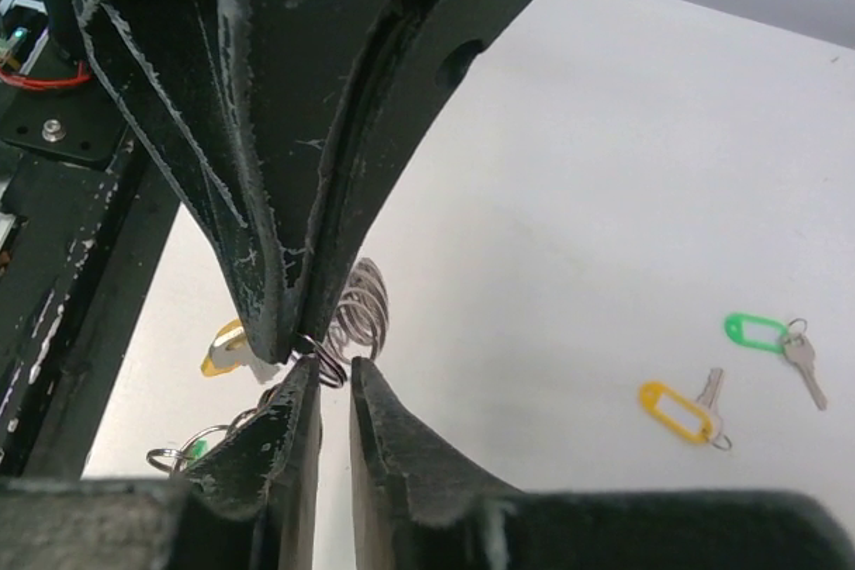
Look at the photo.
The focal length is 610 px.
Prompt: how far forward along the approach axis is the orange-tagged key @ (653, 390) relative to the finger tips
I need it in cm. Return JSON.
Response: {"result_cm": 11.6}

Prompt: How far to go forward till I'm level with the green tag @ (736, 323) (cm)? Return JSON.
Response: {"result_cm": 16.8}

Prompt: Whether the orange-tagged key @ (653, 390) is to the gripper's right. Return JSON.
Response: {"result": true}

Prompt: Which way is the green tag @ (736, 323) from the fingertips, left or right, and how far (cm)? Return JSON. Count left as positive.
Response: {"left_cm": -27.6}

